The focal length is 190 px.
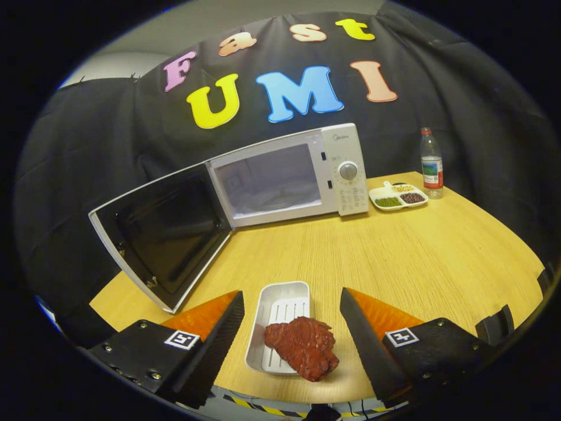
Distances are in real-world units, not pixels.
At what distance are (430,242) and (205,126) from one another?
1004 millimetres

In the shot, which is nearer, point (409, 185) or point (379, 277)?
point (379, 277)

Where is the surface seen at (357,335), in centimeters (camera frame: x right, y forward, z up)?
(4.5, 8.5, -8.6)

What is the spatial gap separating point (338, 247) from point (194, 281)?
307mm

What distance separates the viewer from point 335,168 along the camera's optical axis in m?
0.39

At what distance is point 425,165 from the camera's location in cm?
37.6

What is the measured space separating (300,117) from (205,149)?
484mm

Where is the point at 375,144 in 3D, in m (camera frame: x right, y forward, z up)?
(0.393, 0.692, 0.324)

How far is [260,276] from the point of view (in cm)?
33.3

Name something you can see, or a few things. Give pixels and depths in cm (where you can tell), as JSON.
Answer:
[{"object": "worktop", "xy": [381, 251], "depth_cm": 29.6}, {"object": "meat", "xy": [302, 346]}]

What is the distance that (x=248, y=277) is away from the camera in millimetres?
339

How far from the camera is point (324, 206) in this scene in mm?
461

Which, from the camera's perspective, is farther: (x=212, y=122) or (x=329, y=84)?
(x=212, y=122)

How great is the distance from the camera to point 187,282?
33.5cm

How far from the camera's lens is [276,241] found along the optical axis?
0.44 meters

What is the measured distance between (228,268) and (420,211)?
0.46 metres

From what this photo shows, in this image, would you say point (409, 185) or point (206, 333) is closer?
point (206, 333)

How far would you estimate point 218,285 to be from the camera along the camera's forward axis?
338 mm
